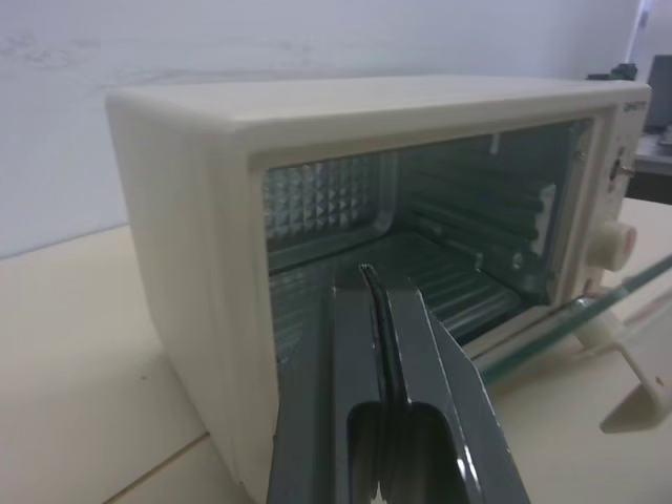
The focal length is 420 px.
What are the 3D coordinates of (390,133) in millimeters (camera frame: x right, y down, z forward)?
(20, -45, 155)

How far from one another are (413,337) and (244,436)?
0.397ft

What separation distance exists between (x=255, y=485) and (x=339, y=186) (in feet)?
0.89

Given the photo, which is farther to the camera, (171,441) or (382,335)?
(171,441)

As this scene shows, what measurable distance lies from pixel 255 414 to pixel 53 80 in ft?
1.54

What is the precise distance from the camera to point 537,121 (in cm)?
20.4

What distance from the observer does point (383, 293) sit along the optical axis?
77mm

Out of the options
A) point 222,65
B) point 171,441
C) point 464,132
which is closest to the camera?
point 464,132

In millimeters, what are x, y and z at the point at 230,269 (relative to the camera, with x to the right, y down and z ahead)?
(-34, 5, 134)

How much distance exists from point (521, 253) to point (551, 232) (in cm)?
3.1

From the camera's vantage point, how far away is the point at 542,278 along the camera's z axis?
299mm

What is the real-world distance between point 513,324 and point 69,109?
50.6 centimetres

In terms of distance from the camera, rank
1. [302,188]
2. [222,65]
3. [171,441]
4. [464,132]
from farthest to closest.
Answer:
1. [222,65]
2. [302,188]
3. [171,441]
4. [464,132]

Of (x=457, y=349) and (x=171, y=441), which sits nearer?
(x=457, y=349)

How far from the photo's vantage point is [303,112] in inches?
5.12

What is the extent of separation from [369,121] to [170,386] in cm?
23.1

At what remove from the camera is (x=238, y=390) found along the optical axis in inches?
5.96

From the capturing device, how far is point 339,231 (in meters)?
0.41

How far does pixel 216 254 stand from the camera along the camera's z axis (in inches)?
5.30

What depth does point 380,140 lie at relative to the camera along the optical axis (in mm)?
154

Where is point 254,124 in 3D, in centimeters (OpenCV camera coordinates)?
(-2.4, -3.8, 12.0)

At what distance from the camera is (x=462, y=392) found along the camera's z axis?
2.44 inches
